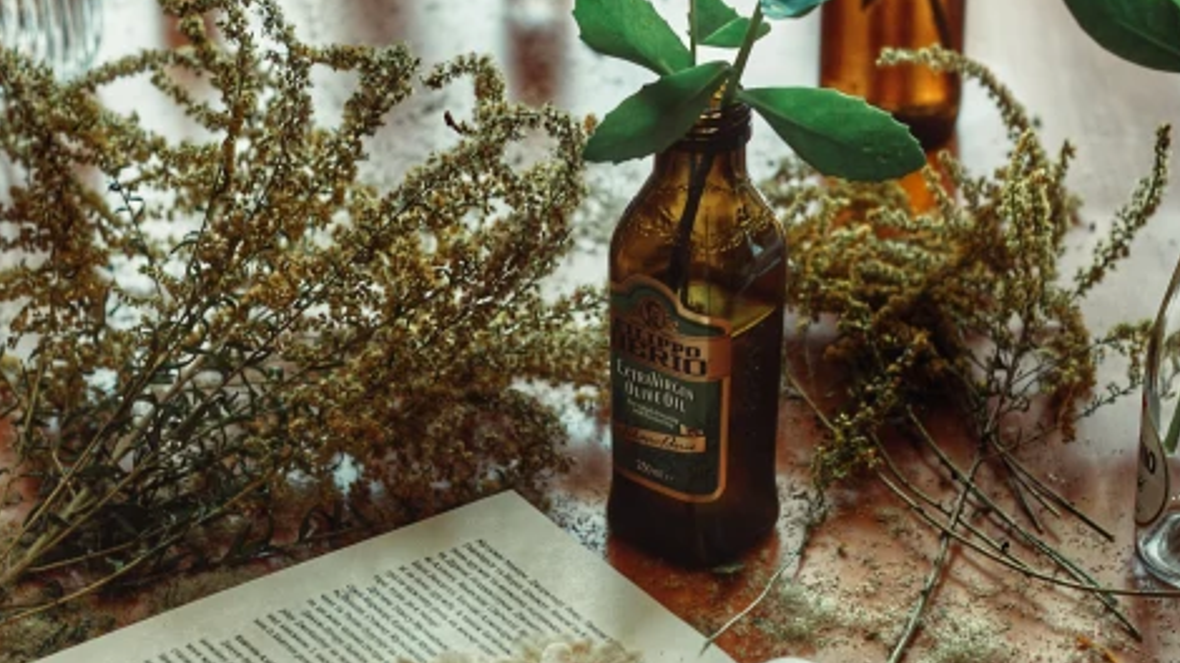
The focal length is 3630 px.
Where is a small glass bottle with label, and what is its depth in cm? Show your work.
Pixel: (699, 350)
Endpoints: (694, 566), (714, 109)
Span in pixels = √((714 − 694)² + (566 − 109)²) = 457 px
Actual span ≈ 16.4 cm
Distance = focal length × actual span / span in pixels = 3630 × 16.4 / 457 = 130.3 cm
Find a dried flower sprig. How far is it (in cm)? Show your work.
Pixel: (962, 340)
Endpoints: (907, 651), (947, 53)
Span in pixels = √((947 − 907)² + (651 − 53)²) = 599 px
Actual span ≈ 23.6 cm
Distance = focal length × actual span / span in pixels = 3630 × 23.6 / 599 = 143.0 cm
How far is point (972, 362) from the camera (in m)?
1.444
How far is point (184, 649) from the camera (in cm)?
128.2
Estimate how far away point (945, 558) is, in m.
1.353
